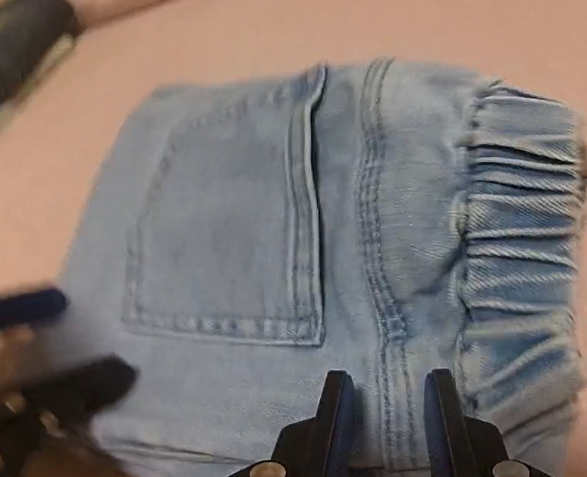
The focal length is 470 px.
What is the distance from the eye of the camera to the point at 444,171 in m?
0.130

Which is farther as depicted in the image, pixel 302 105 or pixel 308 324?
pixel 302 105

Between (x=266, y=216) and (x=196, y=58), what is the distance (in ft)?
0.929

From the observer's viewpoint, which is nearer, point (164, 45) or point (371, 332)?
point (371, 332)

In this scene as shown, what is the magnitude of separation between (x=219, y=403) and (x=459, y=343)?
0.080 m

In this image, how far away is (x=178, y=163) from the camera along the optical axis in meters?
0.216

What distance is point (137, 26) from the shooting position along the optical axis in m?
0.543

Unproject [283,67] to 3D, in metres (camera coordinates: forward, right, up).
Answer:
(0.323, -0.011, 0.122)

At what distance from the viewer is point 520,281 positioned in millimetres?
113

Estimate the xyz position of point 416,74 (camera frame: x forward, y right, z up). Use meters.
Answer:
(0.149, 0.040, 0.056)

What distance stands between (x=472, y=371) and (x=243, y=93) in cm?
15.9

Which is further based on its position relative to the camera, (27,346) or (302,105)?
(27,346)

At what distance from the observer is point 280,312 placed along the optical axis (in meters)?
0.150

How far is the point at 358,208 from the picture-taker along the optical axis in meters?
0.144

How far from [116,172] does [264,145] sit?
10.5 cm

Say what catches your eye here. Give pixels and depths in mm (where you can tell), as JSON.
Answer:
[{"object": "elastic waistband", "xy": [523, 232], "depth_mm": 115}, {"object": "dark rolled garment", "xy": [0, 49]}]

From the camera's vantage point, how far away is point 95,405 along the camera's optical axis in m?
0.157

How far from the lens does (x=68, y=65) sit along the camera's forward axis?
55.4 centimetres
